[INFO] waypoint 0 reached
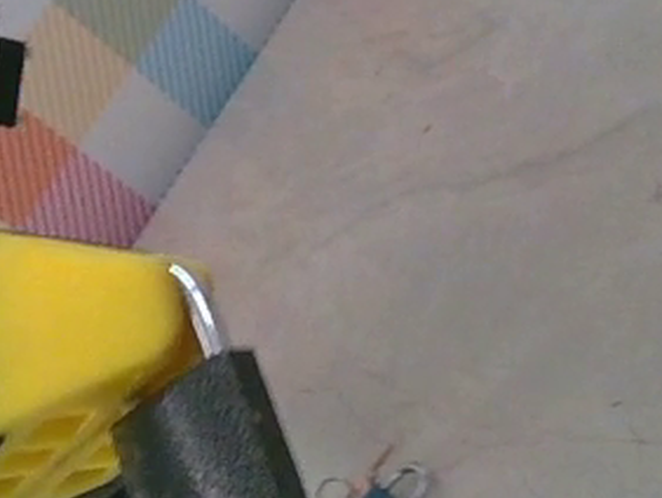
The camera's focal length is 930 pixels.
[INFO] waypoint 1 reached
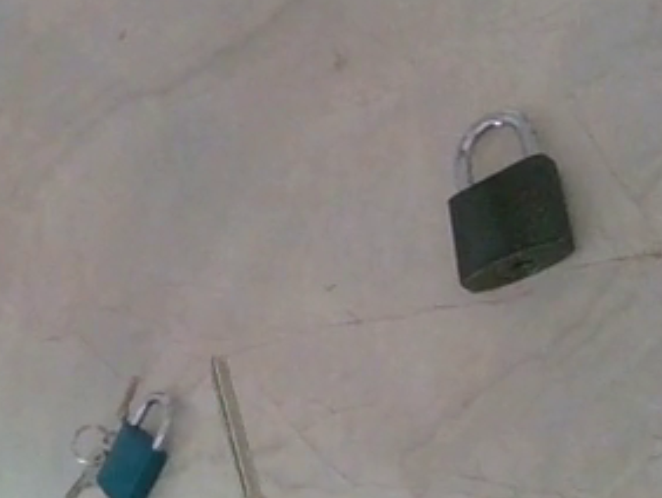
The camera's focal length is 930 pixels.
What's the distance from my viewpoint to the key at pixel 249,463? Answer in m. around 0.301 m
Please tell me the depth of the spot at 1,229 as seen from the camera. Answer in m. around 0.499 m
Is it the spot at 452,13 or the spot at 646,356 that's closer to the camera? the spot at 646,356
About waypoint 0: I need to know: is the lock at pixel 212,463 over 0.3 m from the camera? no
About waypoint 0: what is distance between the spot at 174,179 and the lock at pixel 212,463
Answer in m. around 0.705 m
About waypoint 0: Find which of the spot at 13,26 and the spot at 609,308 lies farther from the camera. the spot at 13,26
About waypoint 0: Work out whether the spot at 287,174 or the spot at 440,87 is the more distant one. the spot at 287,174
